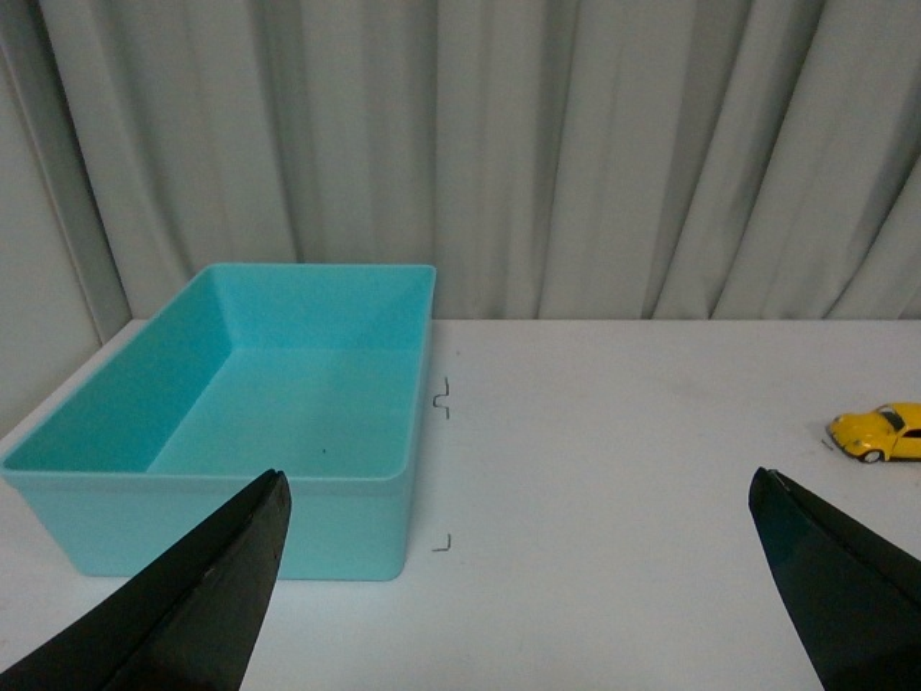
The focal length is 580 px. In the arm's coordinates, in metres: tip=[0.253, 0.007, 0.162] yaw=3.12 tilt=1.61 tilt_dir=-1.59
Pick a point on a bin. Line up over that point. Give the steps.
Bin: at (361, 520)
Going straight down, the gripper lands: below the picture
Gap right in the picture ≈ -0.063 m
Gap up in the picture ≈ 0.173 m
Picture right, in the arm's axes = (cos(yaw), sin(yaw)) = (cos(3.12), sin(3.12)) = (-1.000, 0.022)
Picture up, in the arm's axes = (-sin(yaw), cos(yaw)) = (-0.022, -1.000)
Move = gap right * picture right + gap up * picture up = -0.063 * (-1.000, 0.022) + 0.173 * (-0.022, -1.000) = (0.059, -0.174) m
Goal = tip + move = (0.253, 0.007) + (0.059, -0.174) = (0.312, -0.167) m
Length of the move = sqrt(0.059^2 + (-0.174)^2) = 0.184 m
Already lined up (within 0.02 m)? 0.184 >= 0.02, so no
